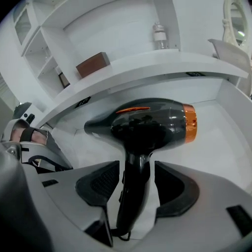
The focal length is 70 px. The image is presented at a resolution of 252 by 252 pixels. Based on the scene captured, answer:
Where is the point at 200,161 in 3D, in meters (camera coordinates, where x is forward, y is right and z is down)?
(0.087, 0.130, 0.065)

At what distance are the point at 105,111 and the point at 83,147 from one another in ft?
0.425

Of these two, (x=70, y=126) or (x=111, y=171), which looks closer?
(x=111, y=171)

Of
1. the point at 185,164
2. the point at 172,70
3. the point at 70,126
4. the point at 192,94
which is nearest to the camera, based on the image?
the point at 172,70

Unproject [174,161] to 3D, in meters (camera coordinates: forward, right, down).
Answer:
(0.111, 0.088, 0.067)

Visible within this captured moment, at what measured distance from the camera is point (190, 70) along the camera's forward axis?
66 millimetres

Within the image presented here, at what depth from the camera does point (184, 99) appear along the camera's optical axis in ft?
0.512

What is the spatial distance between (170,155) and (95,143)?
0.189 meters

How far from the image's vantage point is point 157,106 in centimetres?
8.8

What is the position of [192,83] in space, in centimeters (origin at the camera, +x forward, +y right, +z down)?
(11.8, 15.4, -10.3)

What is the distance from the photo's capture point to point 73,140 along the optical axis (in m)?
0.245

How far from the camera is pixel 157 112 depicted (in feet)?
0.277

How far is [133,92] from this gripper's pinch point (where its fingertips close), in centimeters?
13.7

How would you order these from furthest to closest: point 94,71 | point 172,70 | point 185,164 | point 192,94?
point 94,71 > point 192,94 > point 185,164 > point 172,70

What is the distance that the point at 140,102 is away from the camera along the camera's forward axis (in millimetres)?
101

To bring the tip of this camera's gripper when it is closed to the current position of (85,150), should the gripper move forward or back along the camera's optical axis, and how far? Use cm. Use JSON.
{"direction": "forward", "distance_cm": 9.4}

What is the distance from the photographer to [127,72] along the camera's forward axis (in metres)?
0.084

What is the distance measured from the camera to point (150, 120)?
8.6 centimetres

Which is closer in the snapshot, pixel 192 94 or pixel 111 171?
pixel 111 171

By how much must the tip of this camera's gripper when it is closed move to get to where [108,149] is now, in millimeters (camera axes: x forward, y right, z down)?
(69, -49, 3)

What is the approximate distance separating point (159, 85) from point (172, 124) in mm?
107

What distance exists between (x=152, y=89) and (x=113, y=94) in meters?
0.089

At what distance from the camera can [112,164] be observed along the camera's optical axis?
0.303 feet

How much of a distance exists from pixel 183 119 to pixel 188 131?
0.019m

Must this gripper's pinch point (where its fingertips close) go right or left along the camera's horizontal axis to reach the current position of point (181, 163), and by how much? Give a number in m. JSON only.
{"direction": "right", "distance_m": 0.092}

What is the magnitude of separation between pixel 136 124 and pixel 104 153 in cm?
12.6

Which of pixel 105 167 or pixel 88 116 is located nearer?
pixel 105 167
